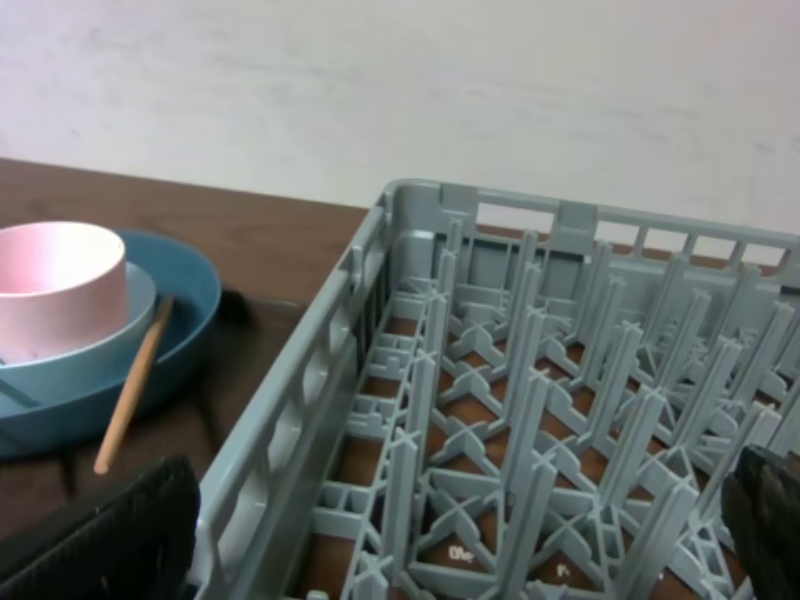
- end effector to the wooden chopstick near x=145, y=357 axial: 16.4cm.
- the pink-white cup L/R of the fingertips: Left.
- the wooden chopstick near x=145, y=357 horizontal offset from tool tip: Left 15.8cm.
- TCP approach distance the pink-white cup: 20.2cm.
